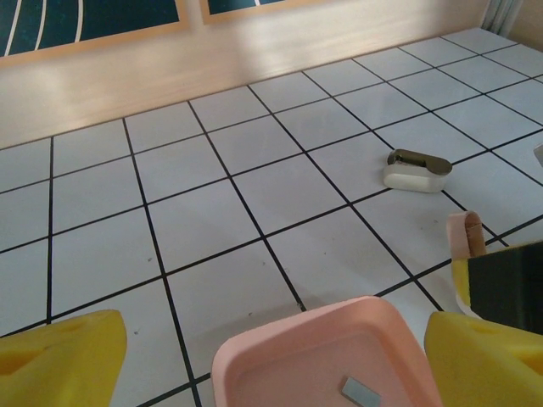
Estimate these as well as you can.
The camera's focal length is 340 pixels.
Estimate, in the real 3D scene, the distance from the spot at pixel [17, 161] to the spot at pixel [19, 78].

~106 mm

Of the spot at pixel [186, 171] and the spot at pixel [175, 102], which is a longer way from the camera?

the spot at pixel [175, 102]

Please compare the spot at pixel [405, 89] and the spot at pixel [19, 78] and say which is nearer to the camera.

the spot at pixel [19, 78]

